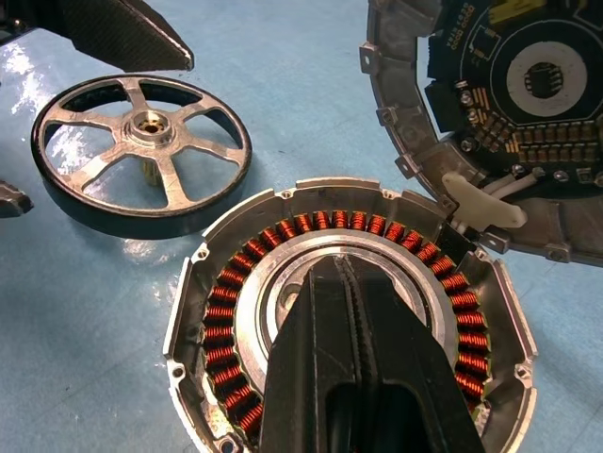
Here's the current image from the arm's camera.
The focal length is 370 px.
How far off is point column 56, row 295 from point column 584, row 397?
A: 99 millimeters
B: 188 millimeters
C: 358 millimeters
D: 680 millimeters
B
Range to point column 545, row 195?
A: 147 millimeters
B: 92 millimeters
B
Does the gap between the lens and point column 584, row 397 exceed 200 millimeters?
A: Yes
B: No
B
